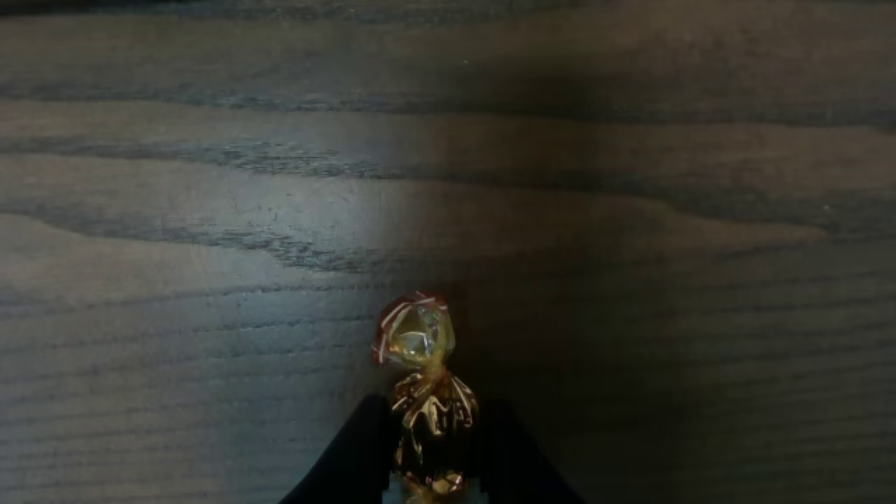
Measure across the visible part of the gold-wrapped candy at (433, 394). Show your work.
True size ≈ 1.5 cm
Edges: (392, 403), (468, 388)
Apparent size = √((468 − 392)² + (403 − 388)²) = 77 px
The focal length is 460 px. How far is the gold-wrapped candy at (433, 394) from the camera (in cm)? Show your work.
Depth = focal length × true size ÷ apparent size = 460 × 1.5 ÷ 77 = 9.0 cm
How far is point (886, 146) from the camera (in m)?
0.096
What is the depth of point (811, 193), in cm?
9.7
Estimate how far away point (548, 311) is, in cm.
9.9
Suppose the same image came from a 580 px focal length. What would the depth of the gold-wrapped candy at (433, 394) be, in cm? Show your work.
Depth = focal length × true size ÷ apparent size = 580 × 1.5 ÷ 77 = 11.3 cm
